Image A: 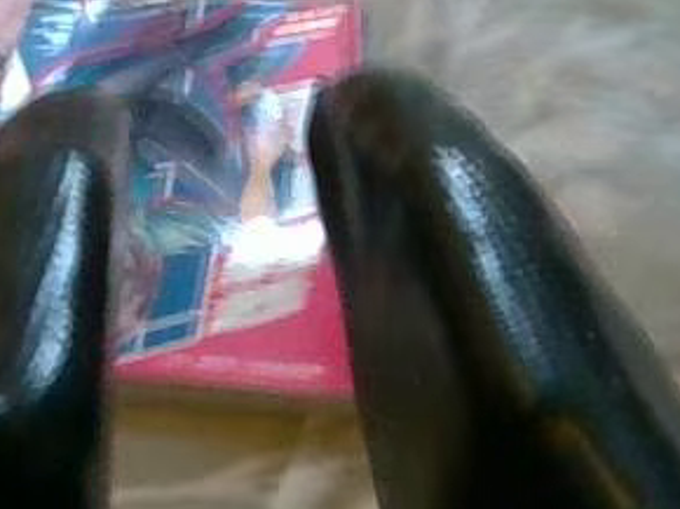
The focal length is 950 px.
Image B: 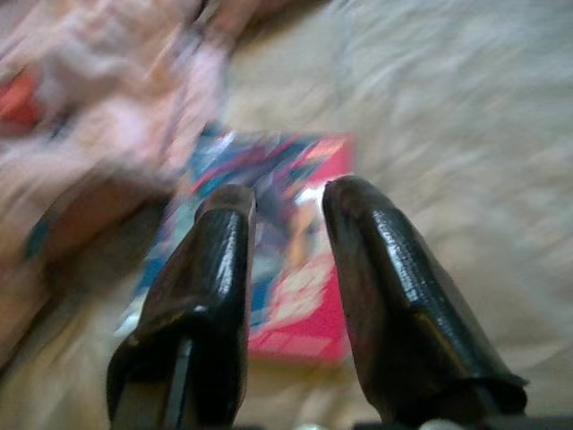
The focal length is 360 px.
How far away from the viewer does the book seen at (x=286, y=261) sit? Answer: 9.8 inches
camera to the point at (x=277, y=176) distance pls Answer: 12.0 inches
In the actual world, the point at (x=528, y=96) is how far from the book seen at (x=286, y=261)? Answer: 11.9 inches
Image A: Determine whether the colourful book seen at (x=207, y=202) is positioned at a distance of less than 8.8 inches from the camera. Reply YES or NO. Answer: NO
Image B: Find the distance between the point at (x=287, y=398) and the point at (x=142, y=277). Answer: 5.0 inches
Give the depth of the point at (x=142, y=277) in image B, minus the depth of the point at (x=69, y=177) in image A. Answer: 7.0 inches
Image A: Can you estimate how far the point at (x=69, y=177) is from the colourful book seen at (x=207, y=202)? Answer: 10.0 inches
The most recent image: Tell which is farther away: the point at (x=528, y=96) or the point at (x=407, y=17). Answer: the point at (x=407, y=17)
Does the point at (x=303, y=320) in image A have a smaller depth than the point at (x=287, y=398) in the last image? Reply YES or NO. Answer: NO
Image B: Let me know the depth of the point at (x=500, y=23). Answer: 18.0 inches
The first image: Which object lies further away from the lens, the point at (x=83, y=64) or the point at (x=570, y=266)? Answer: the point at (x=83, y=64)
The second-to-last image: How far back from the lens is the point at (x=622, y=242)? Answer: 12.8 inches
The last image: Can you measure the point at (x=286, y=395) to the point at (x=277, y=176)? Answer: 6.6 inches
